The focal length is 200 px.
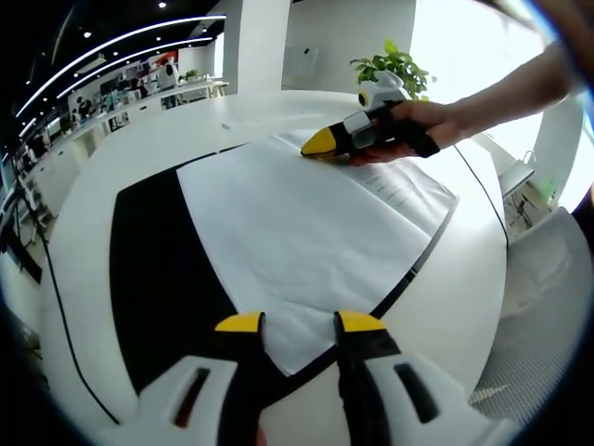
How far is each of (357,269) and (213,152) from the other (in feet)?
0.931

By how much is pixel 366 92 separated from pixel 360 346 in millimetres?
299

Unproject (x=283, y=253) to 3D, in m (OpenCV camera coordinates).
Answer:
(-0.013, 0.025, 0.161)

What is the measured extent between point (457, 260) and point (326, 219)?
0.542ft

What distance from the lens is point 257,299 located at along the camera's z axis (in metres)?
0.130

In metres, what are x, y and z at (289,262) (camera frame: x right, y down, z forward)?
(-0.008, 0.032, 0.154)

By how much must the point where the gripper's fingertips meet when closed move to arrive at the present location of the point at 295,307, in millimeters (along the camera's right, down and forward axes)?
(-6, 0, 13)

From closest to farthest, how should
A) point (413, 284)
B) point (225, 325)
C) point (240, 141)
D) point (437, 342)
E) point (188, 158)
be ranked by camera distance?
point (225, 325) → point (437, 342) → point (413, 284) → point (188, 158) → point (240, 141)

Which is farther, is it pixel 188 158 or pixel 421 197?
pixel 188 158

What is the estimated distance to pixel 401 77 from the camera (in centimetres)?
55.1

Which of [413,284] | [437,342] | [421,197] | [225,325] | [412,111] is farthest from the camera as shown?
[421,197]

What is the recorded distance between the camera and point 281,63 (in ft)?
7.252

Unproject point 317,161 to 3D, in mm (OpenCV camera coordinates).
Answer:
(26, -87, 266)

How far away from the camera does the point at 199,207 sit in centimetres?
19.4

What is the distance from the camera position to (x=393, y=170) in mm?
279

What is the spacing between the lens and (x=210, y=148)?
0.307 metres

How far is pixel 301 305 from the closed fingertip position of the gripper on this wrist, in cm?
1.5

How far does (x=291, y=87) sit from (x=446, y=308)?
3767 millimetres

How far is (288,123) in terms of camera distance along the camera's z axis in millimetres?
429

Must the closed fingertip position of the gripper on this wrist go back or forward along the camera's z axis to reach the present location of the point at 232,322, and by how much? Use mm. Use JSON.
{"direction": "back", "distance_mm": 25}

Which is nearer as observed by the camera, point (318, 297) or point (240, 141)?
point (318, 297)

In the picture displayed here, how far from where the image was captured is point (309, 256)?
0.522 feet

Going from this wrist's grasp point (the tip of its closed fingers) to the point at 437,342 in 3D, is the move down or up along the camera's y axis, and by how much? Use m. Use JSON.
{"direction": "down", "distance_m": 0.039}

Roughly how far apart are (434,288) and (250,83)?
2976 mm

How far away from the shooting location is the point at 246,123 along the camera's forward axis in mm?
418

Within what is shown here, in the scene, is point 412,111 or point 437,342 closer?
point 437,342

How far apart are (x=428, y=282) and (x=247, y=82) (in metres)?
2.952
